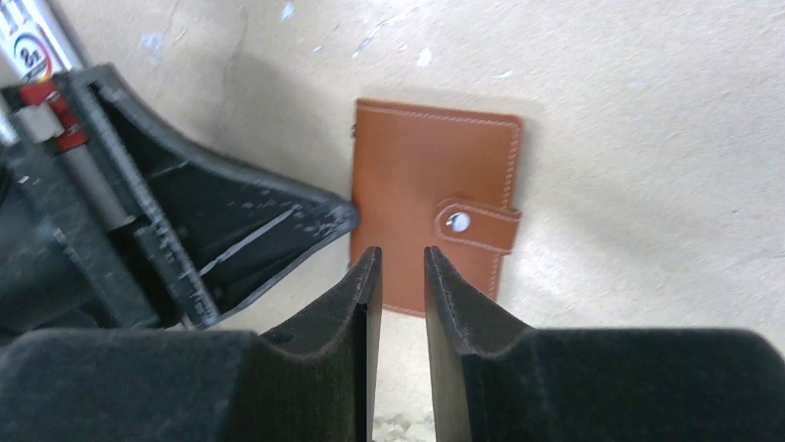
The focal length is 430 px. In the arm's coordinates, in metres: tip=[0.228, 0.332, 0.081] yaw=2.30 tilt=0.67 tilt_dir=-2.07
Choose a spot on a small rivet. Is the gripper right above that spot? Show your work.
Small rivet: at (458, 221)
Going straight down, the gripper lands at: (435, 211)
Offset right in the picture ≈ 0.012 m
Offset up in the picture ≈ -0.004 m
Picture right, in the arm's axes = (cos(yaw), sin(yaw)) = (cos(2.30), sin(2.30)) = (-0.666, 0.746)
Picture up, in the arm's axes = (-sin(yaw), cos(yaw)) = (-0.746, -0.666)
Move = offset right * picture right + offset up * picture up = 0.012 * (-0.666, 0.746) + (-0.004) * (-0.746, -0.666) = (-0.005, 0.012) m
Goal = tip + move = (0.228, 0.332) + (-0.005, 0.012) = (0.223, 0.344) m
Length of the move = sqrt((-0.005)^2 + 0.012^2) = 0.013 m
Lined up (within 0.02 m)? 0.013 < 0.02, so yes
